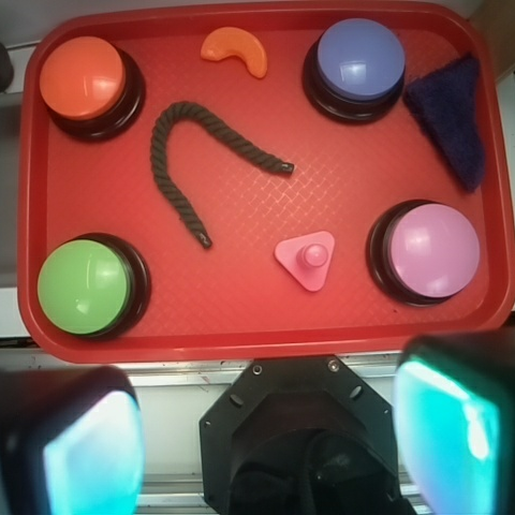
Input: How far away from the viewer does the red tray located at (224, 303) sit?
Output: 28.9 cm.
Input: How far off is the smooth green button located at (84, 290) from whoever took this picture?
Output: 25.4 cm.
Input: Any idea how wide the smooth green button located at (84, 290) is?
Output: 6.6 cm.
